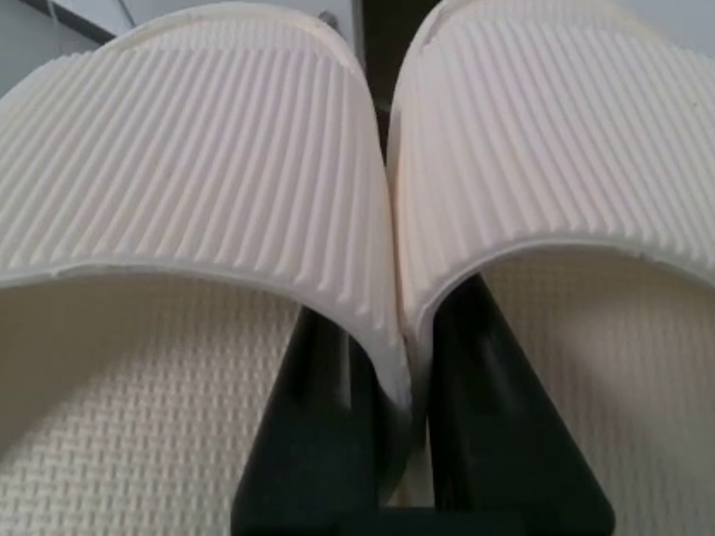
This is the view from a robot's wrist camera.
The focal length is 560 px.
**How far back from the lens is the surface at (0, 28)?**
61.0 in.

**The surface at (480, 9) — depth?**
6.3 in.

**Q: distance between the surface at (480, 9) and the surface at (208, 335)?**
4.7 in.

**Please determine how far apart the surface at (117, 9) and the surface at (0, 28) are.**
18.8 in.

**Seen from the camera, which is farther off, the surface at (117, 9) or the surface at (208, 335)?**
The surface at (117, 9).

